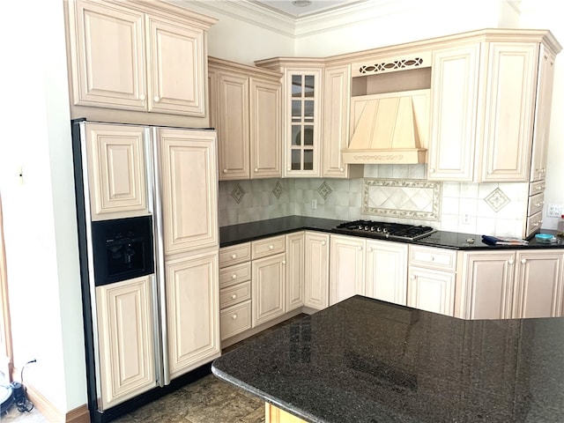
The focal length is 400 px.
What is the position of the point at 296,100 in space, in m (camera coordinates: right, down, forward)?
(0.14, -1.08, 3.86)

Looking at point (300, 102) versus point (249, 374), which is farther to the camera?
point (300, 102)

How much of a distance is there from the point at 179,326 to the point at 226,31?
2644 mm

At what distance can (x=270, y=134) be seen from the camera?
12.3ft

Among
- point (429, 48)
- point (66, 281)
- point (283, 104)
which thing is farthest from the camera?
point (283, 104)

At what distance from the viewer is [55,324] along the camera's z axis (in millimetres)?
2238

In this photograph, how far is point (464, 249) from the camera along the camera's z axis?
2975 millimetres

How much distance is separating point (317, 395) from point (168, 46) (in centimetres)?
225

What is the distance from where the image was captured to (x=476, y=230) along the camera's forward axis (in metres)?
3.45

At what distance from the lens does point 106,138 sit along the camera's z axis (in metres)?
2.15

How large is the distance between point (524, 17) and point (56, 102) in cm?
369

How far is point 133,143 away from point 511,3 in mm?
3196

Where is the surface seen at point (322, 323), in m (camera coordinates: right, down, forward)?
(0.16, 0.44, 1.55)

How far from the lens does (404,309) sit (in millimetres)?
1683

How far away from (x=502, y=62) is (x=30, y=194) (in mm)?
3335

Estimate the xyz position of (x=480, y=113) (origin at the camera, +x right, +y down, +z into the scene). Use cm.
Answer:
(152, -75, 304)

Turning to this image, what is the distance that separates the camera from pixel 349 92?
146 inches

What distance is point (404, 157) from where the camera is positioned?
334 cm

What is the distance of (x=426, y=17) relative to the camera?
354 centimetres

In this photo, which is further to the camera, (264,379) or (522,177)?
(522,177)

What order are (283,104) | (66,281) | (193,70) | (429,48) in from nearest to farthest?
(66,281) → (193,70) → (429,48) → (283,104)

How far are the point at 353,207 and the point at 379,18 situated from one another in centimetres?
184

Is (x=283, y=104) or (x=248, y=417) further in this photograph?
(x=283, y=104)
